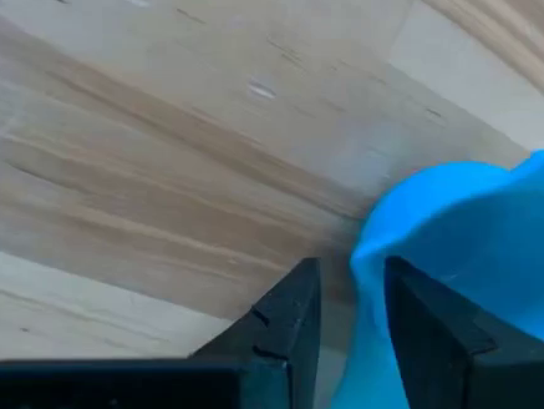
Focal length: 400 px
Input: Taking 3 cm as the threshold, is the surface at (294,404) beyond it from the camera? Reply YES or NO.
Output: YES
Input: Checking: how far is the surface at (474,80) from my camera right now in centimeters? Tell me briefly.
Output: Close to 10.9 cm.
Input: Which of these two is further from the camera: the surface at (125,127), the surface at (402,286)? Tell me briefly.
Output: I think the surface at (125,127).
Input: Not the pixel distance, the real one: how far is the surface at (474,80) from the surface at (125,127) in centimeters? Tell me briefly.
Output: Roughly 9.6 cm in a straight line.
